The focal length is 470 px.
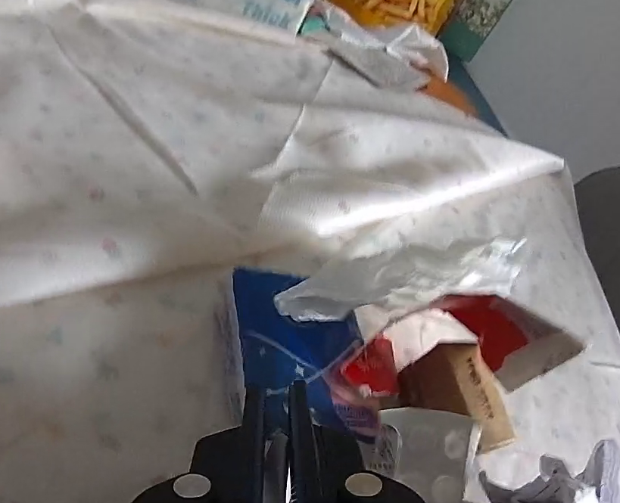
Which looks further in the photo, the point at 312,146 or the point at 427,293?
the point at 312,146

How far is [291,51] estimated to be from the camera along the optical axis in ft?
1.364

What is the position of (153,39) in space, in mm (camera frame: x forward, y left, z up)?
(328, 120, 170)

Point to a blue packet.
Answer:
(272, 324)

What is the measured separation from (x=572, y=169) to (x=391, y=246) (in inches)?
39.71

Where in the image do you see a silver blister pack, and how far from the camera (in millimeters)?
(424, 445), 131 millimeters

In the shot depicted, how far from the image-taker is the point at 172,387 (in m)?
0.149

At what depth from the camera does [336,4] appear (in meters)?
0.665

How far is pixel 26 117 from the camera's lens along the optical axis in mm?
208

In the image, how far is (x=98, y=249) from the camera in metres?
0.158

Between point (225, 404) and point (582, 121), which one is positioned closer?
point (225, 404)

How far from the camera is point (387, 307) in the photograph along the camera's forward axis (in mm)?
157

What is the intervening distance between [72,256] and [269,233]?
0.292 feet

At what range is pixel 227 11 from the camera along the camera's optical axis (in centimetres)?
41.4

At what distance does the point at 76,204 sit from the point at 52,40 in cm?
18.1

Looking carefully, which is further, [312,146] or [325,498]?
[312,146]

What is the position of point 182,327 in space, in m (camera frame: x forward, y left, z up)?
(0.167, 0.047, -0.028)

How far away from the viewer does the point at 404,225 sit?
11.13 inches

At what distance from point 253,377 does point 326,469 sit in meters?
0.064
